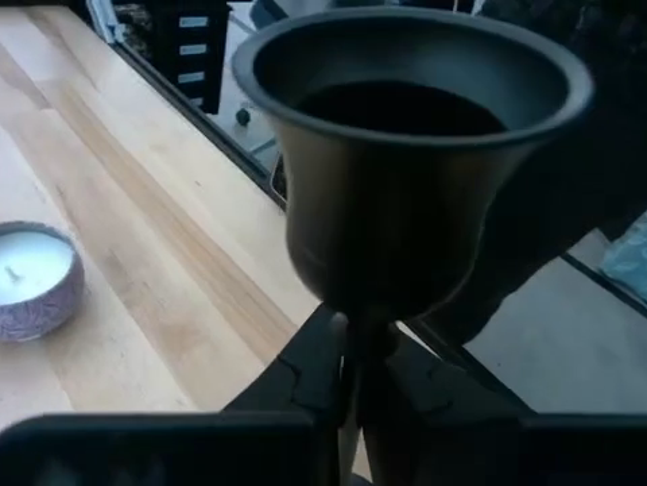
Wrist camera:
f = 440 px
the surface at (476,35) z distance from camera (cm) = 7.8
the surface at (140,411) depth from viewpoint (cm) = 25.4
the surface at (453,384) to the surface at (391,72) straight line (cm) = 5.7
camera-to-surface at (307,76) distance (cm) = 8.0
depth at the surface at (453,384) (cm) = 6.6
measured distance the surface at (476,35) to the surface at (475,428) (cm) = 6.6
